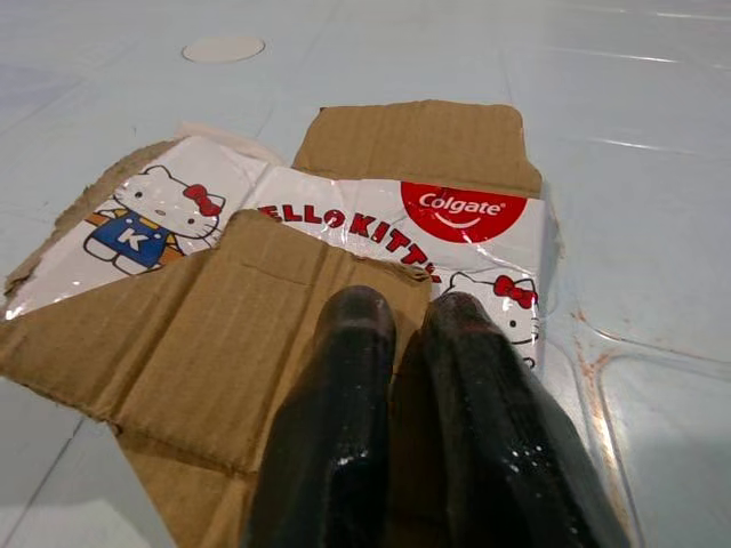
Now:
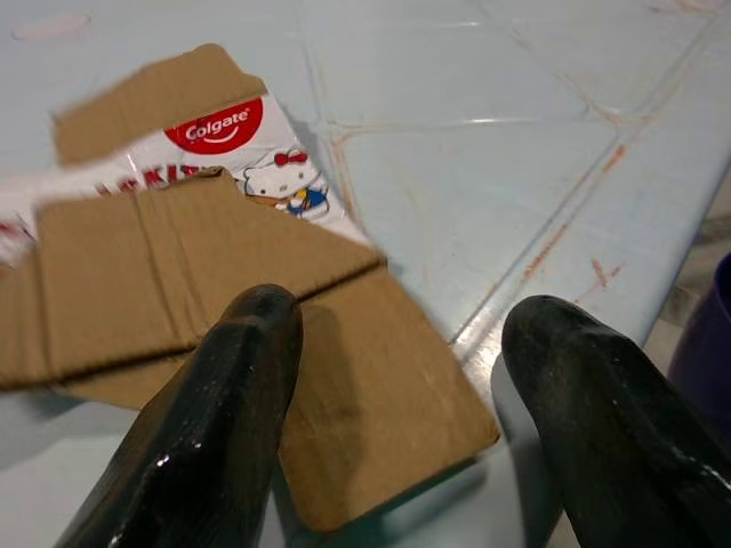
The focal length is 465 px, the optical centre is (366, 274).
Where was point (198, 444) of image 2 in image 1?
on the gripper
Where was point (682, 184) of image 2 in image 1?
out of view
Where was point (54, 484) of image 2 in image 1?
out of view
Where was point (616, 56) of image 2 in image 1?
out of view
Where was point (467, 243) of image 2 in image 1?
out of view
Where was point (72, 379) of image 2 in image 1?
on the gripper
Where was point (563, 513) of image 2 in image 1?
out of view
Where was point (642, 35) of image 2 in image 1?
out of view
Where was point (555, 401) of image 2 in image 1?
on the gripper
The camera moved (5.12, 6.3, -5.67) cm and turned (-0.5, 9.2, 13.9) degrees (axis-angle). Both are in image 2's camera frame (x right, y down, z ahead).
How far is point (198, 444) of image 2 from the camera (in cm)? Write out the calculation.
Match in image 1: it moves with the camera, so can't triangulate
Estimated depth ≈ 5.7 cm
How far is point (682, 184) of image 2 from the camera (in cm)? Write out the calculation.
Match in image 1: out of view, so can't triangulate
Estimated depth ≈ 14.4 cm
